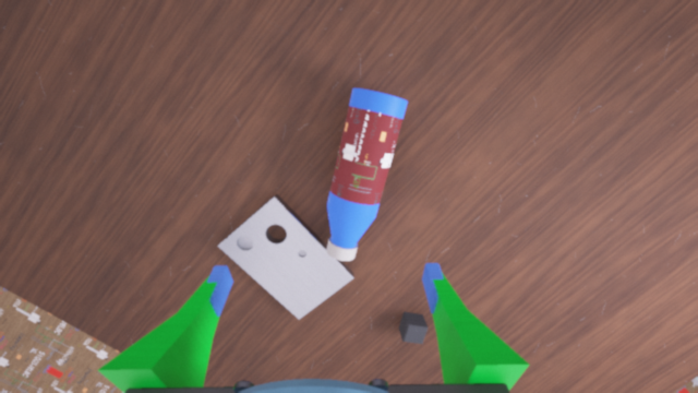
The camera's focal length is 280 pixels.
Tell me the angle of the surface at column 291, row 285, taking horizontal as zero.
0 deg

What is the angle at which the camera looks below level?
73 deg

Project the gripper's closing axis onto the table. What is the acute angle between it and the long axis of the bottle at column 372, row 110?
76 deg

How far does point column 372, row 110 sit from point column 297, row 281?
8 in

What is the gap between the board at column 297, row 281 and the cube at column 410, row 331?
3 in

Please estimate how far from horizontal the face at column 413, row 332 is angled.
2 deg

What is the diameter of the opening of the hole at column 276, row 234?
1 in

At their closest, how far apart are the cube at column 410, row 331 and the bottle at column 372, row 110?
4 in

